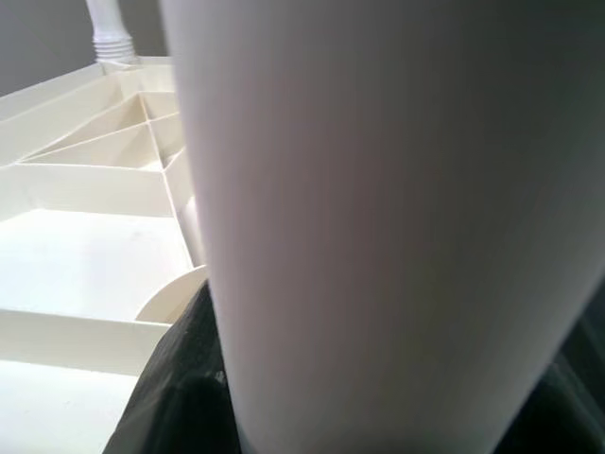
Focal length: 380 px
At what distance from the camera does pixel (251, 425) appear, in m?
Close to 0.063 m.
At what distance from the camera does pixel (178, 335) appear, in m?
Close to 0.064 m.
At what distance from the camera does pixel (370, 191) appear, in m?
Close to 0.047 m.
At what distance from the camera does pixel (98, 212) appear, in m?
Close to 0.247 m.
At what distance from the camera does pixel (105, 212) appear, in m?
Close to 0.247 m.
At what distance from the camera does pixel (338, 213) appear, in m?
Close to 0.049 m.
